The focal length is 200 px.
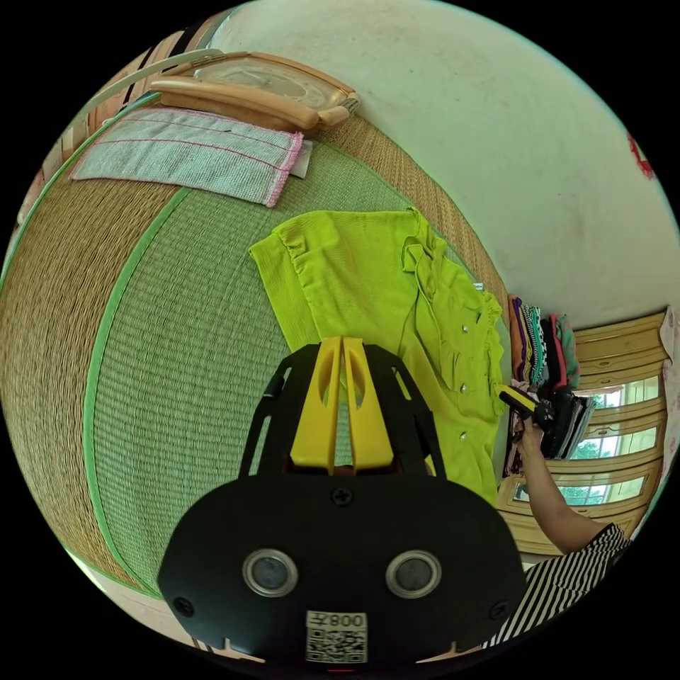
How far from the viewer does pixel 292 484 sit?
4.9 cm

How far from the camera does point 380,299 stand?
259 mm

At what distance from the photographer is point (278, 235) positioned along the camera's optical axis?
7.15 inches

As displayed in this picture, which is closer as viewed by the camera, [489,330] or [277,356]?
[277,356]

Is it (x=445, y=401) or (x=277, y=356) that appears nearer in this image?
(x=277, y=356)

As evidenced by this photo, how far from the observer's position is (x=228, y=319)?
0.525ft

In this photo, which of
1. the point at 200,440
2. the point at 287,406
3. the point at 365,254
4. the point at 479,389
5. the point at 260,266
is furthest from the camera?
the point at 479,389

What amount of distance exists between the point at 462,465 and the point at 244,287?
55.4 centimetres

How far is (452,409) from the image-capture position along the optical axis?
0.352 metres

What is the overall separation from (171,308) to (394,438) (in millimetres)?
192

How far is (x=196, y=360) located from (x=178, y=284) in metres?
0.071

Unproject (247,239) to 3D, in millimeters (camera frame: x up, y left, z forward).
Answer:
(111, 100, 174)

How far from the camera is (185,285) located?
139mm

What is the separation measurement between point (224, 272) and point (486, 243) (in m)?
0.962

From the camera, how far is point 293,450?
2.51 inches

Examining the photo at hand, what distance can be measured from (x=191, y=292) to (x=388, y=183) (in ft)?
1.376

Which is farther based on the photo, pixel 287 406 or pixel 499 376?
pixel 499 376

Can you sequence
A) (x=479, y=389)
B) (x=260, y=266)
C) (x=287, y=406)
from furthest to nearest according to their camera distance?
(x=479, y=389) → (x=260, y=266) → (x=287, y=406)

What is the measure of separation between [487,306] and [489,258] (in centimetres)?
41.0

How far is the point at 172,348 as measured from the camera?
130mm

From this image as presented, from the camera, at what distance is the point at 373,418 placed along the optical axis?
0.075 m

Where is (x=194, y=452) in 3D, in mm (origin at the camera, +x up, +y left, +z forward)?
(-91, 130, 128)

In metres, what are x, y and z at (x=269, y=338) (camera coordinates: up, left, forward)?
(0.008, 0.071, 0.181)
